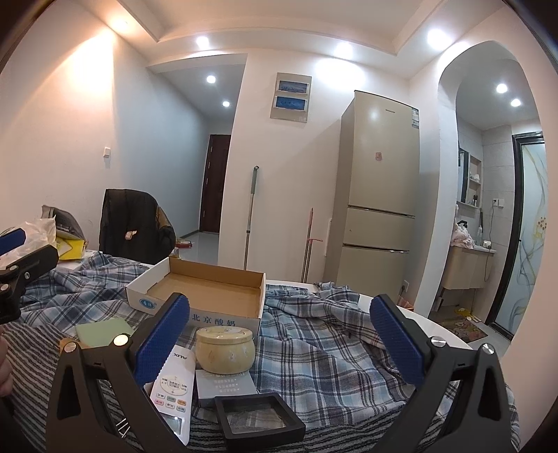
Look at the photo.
Depth check: is the spot at pixel x=300, y=143 in front of the spot at pixel x=218, y=149 from the camera's point of view?
yep
depth check: the spot at pixel x=119, y=184 beyond the spot at pixel x=428, y=86?
yep
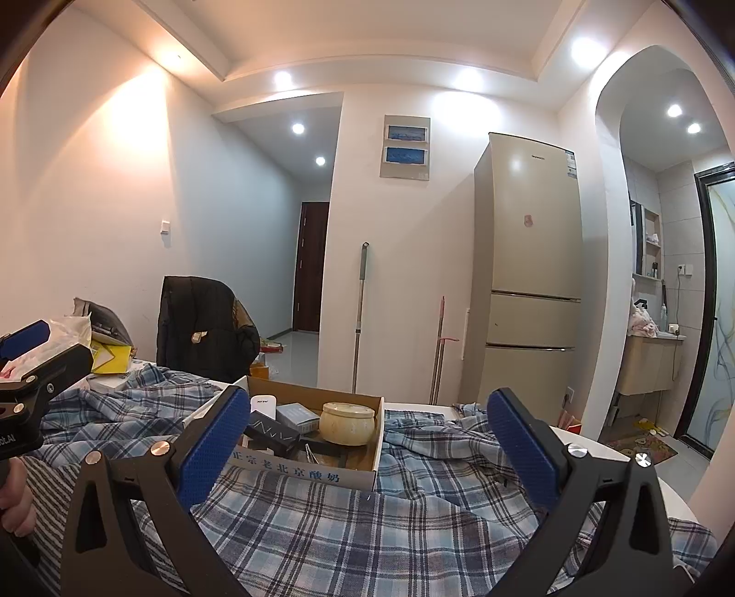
Depth check: is the spot at pixel x=432, y=220 in front of the spot at pixel x=529, y=250 from the camera's point of view?
nope
depth check: the spot at pixel x=260, y=89 beyond the spot at pixel x=603, y=229?
yep
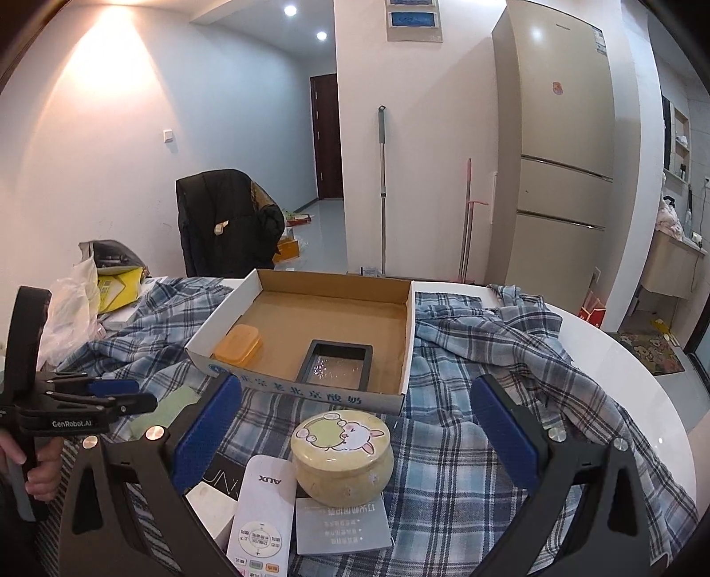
Depth check: is the spot at pixel x=422, y=183 in front of the spot at pixel x=506, y=179 from the camera's point of view?
nope
depth check: the spot at pixel x=448, y=460 beyond the spot at pixel x=480, y=179?
nope
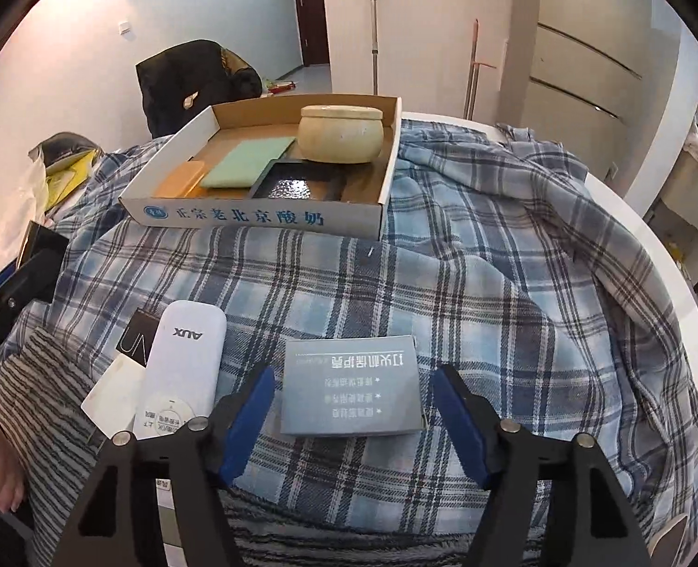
Depth check: is the spot at pixel x=281, y=121 in front of the spot at pixel x=236, y=491 from the camera's point of view?
nope
depth check: the spot at pixel x=326, y=317 beyond the spot at pixel x=147, y=366?
yep
